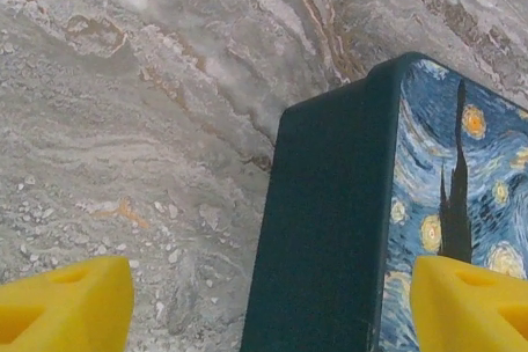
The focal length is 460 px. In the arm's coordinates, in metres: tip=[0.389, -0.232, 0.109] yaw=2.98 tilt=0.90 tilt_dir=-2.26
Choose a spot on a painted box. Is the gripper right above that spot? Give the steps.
Painted box: pixel (407, 162)
Going straight down, the gripper lands at: (139, 267)
Error right in the image ≈ 0.059 m
Error up in the image ≈ 0.032 m
Image right, in the arm's axes = (cos(yaw), sin(yaw)) = (cos(2.98), sin(2.98)) = (-0.987, 0.161)
Image up, in the arm's axes = (-sin(yaw), cos(yaw)) = (-0.161, -0.987)
Move = error right × image right + error up × image up = 0.059 × (-0.987, 0.161) + 0.032 × (-0.161, -0.987) = (-0.063, -0.022) m
Goal = tip + move = (0.389, -0.232) + (-0.063, -0.022) = (0.326, -0.254) m
Distance to move = √((-0.063)² + (-0.022)²) = 0.067 m
Lined up (within 0.02 m)? 0.067 ≥ 0.02, so no
